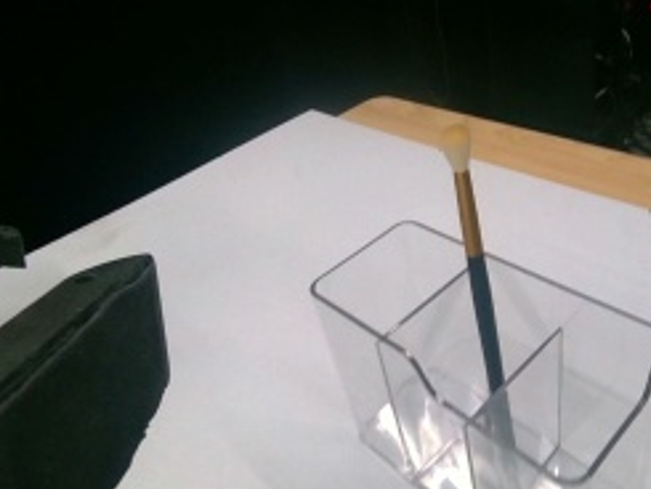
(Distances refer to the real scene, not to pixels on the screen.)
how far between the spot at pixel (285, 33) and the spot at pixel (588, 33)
about 856mm
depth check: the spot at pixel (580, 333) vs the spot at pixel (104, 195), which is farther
the spot at pixel (104, 195)
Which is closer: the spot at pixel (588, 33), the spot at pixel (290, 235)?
the spot at pixel (290, 235)
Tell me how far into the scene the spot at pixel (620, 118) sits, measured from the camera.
about 1652mm
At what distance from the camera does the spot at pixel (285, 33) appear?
about 1063mm
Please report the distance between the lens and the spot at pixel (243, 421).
about 329mm
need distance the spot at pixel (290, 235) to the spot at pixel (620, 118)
about 1543mm
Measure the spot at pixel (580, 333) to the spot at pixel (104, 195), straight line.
about 812mm
